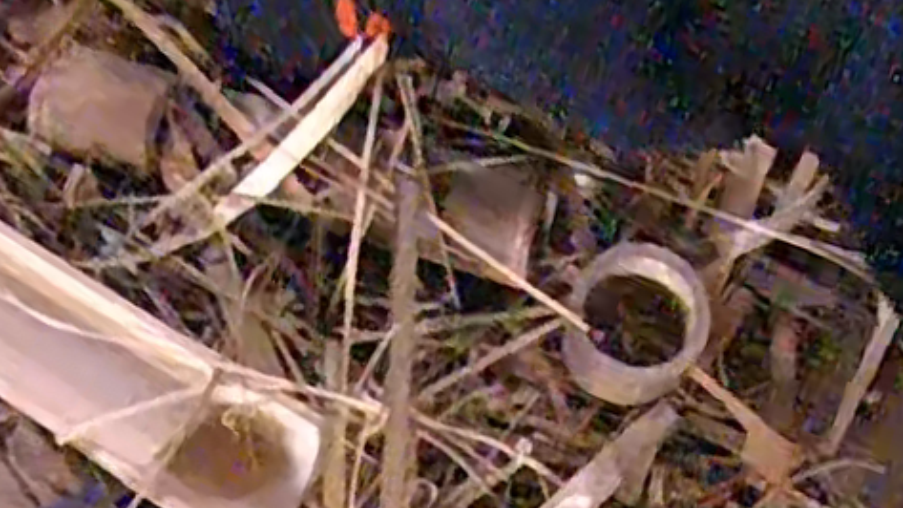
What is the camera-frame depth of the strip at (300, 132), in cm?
61.7
